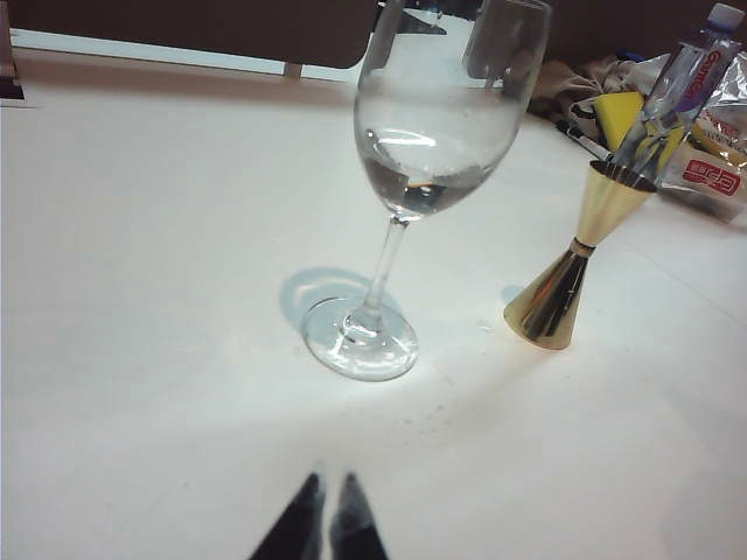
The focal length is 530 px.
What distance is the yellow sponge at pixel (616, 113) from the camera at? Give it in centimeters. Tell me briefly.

Its depth is about 79.7 cm.

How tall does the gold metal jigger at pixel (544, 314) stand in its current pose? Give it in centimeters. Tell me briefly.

It stands 12.5 cm high.

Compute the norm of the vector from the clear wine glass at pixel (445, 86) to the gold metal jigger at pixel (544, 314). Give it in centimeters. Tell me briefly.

Close to 20.2 cm.

